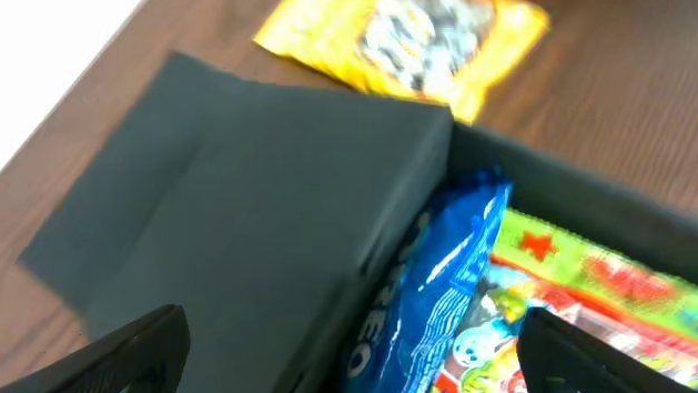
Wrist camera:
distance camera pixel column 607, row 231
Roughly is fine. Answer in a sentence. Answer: The depth is 16cm.
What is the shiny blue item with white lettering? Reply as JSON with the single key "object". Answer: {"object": "Oreo packet"}
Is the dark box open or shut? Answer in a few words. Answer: It is open
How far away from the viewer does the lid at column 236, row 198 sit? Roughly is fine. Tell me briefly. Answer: Maybe 20cm.
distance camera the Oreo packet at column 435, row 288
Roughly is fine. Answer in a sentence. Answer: It's roughly 16cm from the lens.
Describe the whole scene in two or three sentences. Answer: A dark box with its flap folded outward sits on a brown wood-grained surface, holding a blue Oreo packet and a colourful green and red packet. A yellow packet lies outside the box, on the surface behind it. Two black gripper fingers reach in from the bottom of the view.
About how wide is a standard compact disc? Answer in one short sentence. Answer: A standard compact disc is about 12 centimetres across.
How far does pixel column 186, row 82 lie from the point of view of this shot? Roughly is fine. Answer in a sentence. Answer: I'd say 29cm.
